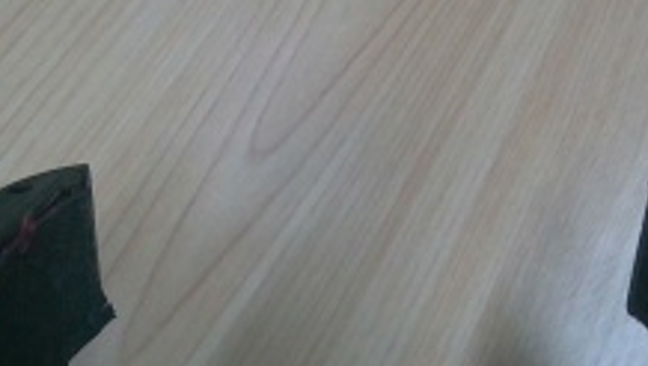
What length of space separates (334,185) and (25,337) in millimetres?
78

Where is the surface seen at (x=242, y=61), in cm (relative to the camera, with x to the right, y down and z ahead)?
(-2.0, -3.0, 15.7)

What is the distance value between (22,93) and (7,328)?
0.10 meters

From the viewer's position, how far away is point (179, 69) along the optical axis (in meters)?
0.16

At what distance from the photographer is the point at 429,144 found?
143mm

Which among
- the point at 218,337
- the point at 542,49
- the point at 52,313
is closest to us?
the point at 52,313

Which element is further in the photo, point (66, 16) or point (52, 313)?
point (66, 16)

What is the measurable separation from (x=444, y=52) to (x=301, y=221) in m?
0.06

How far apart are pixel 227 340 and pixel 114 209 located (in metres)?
0.04

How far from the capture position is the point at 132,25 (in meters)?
0.16

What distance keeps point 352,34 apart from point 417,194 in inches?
1.83

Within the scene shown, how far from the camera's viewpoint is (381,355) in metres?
0.12

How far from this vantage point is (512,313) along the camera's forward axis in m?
0.12

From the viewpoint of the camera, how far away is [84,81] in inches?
6.16

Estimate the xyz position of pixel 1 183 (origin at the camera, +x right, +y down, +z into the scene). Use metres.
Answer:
(-0.073, 0.000, 0.144)

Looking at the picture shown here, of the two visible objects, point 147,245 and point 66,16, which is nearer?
point 147,245

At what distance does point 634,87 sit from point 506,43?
3.0 centimetres

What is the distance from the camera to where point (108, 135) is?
0.15 metres

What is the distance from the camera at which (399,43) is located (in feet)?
0.52

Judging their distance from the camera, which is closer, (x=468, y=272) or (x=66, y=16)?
(x=468, y=272)

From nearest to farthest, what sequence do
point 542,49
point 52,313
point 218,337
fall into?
point 52,313
point 218,337
point 542,49

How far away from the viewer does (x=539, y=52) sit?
0.15m

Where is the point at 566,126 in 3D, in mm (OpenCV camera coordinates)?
(53, -12, 144)
